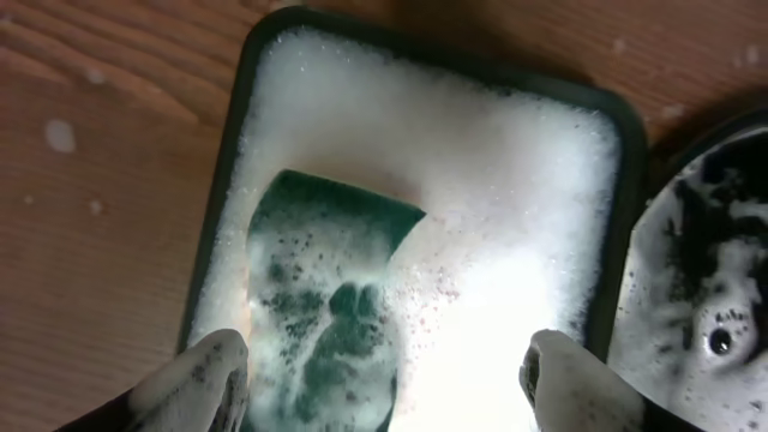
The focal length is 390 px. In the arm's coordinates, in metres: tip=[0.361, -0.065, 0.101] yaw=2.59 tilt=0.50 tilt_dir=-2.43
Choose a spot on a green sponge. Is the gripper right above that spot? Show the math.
Green sponge: at (315, 299)
Going straight down, the gripper lands at: (357, 297)
Offset right in the image ~ -0.017 m
Offset up in the image ~ 0.000 m
Image right, in the arm's axes = (cos(yaw), sin(yaw)) = (cos(2.59), sin(2.59)) = (-0.852, 0.524)
Image up, in the arm's axes = (-sin(yaw), cos(yaw)) = (-0.524, -0.852)
Move = offset right * image right + offset up * image up = -0.017 * (-0.852, 0.524) + 0.000 * (-0.524, -0.852) = (0.014, -0.009) m
Target = tip + move = (0.361, -0.065) + (0.014, -0.009) = (0.375, -0.074) m
Distance to move = sqrt(0.014**2 + (-0.009)**2) = 0.017 m
Lined up (within 0.02 m)? 0.017 < 0.02, so yes
